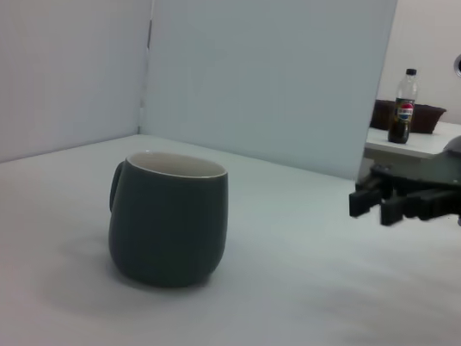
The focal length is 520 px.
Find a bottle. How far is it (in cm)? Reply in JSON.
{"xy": [402, 117], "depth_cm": 167.8}
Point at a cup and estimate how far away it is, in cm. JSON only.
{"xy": [169, 222], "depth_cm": 38.1}
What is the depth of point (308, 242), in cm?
52.8
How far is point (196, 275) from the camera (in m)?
0.402
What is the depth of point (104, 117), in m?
0.847
